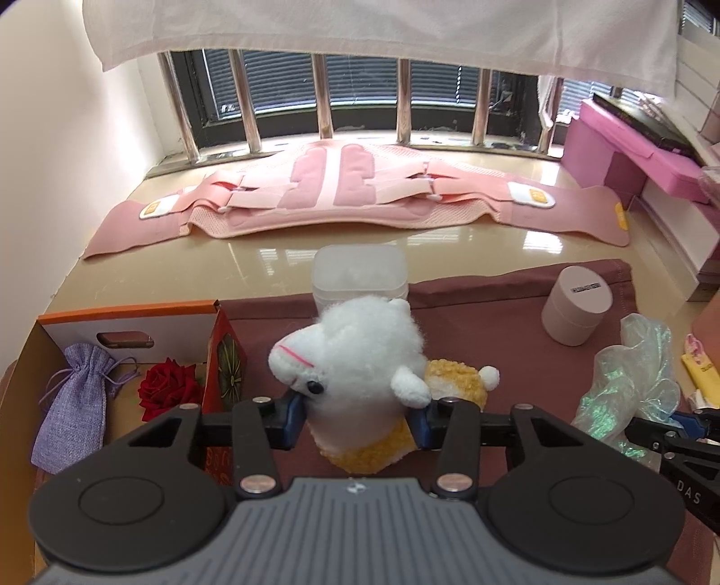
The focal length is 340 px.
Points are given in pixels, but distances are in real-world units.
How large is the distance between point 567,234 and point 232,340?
0.400 m

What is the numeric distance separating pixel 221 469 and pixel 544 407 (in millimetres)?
236

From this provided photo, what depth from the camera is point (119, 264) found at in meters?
0.384

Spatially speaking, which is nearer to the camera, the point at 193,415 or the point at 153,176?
the point at 193,415

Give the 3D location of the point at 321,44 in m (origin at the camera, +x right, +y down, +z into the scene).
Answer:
(-0.049, -0.347, 0.352)

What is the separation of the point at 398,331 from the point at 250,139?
1.769 ft

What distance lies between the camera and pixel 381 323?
4.86 inches

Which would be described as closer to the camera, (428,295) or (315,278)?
(315,278)

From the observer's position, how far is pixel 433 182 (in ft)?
1.390

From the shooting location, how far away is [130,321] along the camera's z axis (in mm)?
227

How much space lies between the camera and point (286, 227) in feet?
1.294

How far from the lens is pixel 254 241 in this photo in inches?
15.06

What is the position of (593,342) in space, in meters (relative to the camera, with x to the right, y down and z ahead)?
(0.221, 0.037, 0.258)

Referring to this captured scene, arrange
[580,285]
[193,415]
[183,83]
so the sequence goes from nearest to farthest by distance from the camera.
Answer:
[193,415] < [580,285] < [183,83]

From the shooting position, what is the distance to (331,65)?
51.2 cm

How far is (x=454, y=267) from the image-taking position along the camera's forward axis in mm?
335

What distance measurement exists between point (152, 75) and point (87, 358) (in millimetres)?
602

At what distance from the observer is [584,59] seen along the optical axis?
30.7 cm

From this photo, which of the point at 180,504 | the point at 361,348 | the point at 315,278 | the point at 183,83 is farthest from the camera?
the point at 183,83

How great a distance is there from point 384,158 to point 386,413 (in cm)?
44.4

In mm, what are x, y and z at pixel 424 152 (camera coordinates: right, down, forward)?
(110, -248, 510)

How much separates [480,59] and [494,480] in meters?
0.492

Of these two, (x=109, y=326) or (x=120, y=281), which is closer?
(x=109, y=326)
